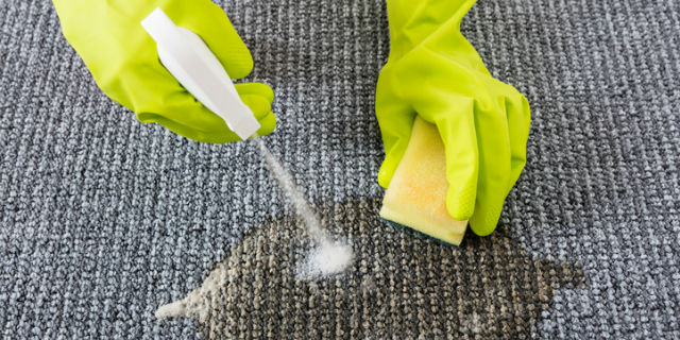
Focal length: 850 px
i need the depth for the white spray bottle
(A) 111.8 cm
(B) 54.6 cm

(B)

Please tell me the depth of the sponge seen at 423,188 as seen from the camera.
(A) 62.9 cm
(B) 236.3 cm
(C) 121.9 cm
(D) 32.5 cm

(A)

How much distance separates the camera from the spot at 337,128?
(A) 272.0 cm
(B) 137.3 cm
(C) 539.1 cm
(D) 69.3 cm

(D)

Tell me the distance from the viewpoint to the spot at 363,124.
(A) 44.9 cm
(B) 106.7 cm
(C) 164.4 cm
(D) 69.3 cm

(D)

